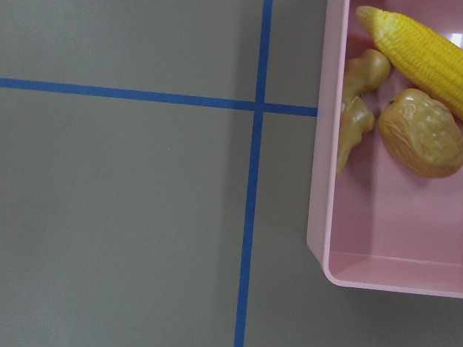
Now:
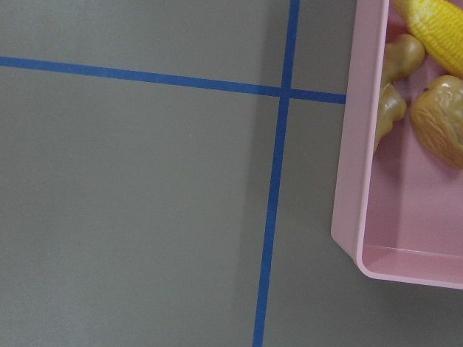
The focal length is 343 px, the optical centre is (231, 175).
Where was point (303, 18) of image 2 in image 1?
[274, 35]
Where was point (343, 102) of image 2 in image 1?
[314, 115]
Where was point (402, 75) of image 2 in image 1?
[369, 88]
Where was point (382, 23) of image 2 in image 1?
[343, 42]
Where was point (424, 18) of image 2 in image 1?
[388, 34]
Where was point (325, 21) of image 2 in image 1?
[296, 37]
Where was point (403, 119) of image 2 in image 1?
[373, 131]
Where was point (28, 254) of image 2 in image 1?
[11, 269]
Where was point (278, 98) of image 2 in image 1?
[252, 112]
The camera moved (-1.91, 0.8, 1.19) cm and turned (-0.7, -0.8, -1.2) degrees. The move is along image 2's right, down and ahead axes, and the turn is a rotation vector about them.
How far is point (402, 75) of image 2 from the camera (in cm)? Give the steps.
Same point in image 1: (369, 88)
Lens distortion: small
Without the rotation = (369, 88) rotated by (0.7, 0.8, 1.2) degrees = (377, 86)
Shift in x = 377 - 402 = -25 px
Pixels from centre = 377 - 231 = 146 px
Depth = (focal length · move right - pixels from centre · move ahead) / shift = (343 · (-1.91) - 146 · 1.19) / (-25) = (-655.13 - 173.74) / (-25) = -828.87 / (-25) = 33.2 cm
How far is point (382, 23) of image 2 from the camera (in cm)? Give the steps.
Same point in image 1: (343, 42)
Lens distortion: small
Without the rotation = (343, 42) rotated by (0.7, 0.8, 1.2) degrees = (352, 39)
Shift in x = 352 - 382 = -30 px
Pixels from centre = 352 - 231 = 121 px
Depth = (focal length · move right - pixels from centre · move ahead) / shift = (343 · (-1.91) - 121 · 1.19) / (-30) = (-655.13 - 143.99) / (-30) = -799.12 / (-30) = 26.6 cm
